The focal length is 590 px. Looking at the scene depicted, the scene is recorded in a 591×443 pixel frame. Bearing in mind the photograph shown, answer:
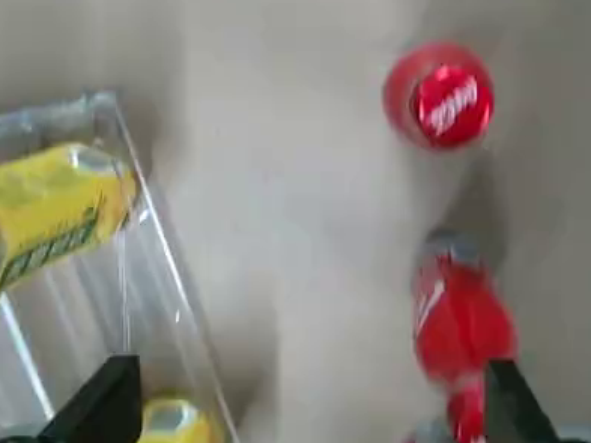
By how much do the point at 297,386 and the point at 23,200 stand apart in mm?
233

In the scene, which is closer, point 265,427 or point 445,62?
point 445,62

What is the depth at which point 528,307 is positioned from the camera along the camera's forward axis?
1.290 ft

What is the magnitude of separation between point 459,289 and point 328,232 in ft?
0.401

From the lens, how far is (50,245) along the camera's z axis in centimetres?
32.5

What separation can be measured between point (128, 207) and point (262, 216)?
0.092 m

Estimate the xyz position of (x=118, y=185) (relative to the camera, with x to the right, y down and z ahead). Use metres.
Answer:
(-0.114, -0.024, 0.389)

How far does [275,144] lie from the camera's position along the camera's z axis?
395 millimetres

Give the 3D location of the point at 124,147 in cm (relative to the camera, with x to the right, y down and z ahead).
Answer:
(-11.8, -5.2, 41.1)

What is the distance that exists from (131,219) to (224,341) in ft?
0.363

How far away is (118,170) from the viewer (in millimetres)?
395

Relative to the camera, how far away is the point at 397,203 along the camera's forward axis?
0.391 m

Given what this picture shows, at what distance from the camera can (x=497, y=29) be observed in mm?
351

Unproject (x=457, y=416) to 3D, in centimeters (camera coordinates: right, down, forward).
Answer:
(6.3, 7.6, 22.7)

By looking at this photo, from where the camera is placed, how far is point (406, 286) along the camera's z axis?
40.4 centimetres

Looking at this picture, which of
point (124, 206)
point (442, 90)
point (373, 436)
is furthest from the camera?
point (373, 436)

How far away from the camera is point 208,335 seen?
0.439 meters

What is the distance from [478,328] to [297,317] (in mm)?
180

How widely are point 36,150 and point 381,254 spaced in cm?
25.1

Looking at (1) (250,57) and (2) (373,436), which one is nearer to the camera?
(1) (250,57)

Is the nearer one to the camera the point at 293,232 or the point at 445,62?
the point at 445,62

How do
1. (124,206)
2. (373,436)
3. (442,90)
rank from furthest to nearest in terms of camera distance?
(373,436) → (124,206) → (442,90)

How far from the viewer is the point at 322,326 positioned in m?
0.422
